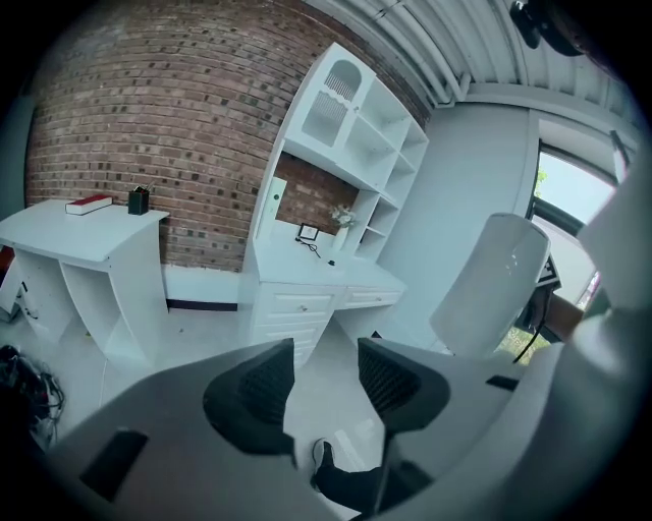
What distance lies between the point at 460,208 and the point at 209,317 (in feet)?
7.398

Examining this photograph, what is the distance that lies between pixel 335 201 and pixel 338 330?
4.052 feet

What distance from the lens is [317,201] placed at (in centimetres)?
117.6

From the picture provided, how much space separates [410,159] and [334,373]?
1.892 m

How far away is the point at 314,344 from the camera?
0.862m

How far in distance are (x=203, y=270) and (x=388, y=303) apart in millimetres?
1401

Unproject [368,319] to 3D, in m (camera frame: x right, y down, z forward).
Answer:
(0.383, 0.514, 1.323)

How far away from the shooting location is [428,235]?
128.0 cm

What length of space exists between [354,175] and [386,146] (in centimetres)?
37.6

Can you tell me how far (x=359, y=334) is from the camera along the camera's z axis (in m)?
1.381

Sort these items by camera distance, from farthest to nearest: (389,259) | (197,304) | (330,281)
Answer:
(389,259) → (197,304) → (330,281)

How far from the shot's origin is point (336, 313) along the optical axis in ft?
5.402

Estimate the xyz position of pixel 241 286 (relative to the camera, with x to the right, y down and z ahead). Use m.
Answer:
(-0.537, 0.154, 0.908)

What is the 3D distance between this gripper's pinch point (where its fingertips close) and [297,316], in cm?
60.5

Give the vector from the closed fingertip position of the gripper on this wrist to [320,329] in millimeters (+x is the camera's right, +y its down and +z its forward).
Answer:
(-39, 313, 693)

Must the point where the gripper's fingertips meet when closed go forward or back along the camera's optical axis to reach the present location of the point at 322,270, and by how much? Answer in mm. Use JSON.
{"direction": "forward", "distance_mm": 645}

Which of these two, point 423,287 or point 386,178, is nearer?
point 386,178

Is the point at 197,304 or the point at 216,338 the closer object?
the point at 216,338

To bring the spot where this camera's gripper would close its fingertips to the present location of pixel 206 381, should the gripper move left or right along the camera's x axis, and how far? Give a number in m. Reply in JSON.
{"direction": "left", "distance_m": 0.053}

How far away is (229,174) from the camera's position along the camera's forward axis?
804mm

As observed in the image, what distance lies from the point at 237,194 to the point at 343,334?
1.522 meters

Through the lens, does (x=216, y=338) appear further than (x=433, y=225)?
No

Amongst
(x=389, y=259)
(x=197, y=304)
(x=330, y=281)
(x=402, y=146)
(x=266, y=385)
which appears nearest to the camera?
(x=266, y=385)

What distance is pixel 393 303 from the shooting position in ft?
3.644

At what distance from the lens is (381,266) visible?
5.510ft

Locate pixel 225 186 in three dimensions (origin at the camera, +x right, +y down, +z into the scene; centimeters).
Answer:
(-64.4, -48.9, 82.9)

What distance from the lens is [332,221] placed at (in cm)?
132.8
